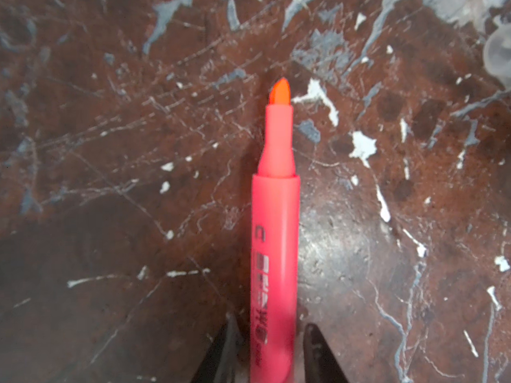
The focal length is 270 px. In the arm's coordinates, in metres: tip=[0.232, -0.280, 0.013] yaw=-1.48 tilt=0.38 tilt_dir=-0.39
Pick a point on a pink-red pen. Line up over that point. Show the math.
Pink-red pen: at (274, 237)
Where the gripper would land: (267, 342)
Offset right in the image ≈ 0.000 m
Offset up in the image ≈ 0.038 m
Image right, in the arm's axes = (cos(yaw), sin(yaw)) = (cos(-1.48), sin(-1.48)) = (0.091, -0.996)
Image up, in the arm's axes = (-sin(yaw), cos(yaw)) = (0.996, 0.091)
Move = offset right × image right + offset up × image up = 0.000 × (0.091, -0.996) + 0.038 × (0.996, 0.091) = (0.038, 0.003) m
Target = tip + move = (0.232, -0.280) + (0.038, 0.003) = (0.270, -0.277) m
Length of the move = √(0.038² + 0.003²) = 0.038 m
Lined up already (within 0.02 m)? 0.038 ≥ 0.02, so no
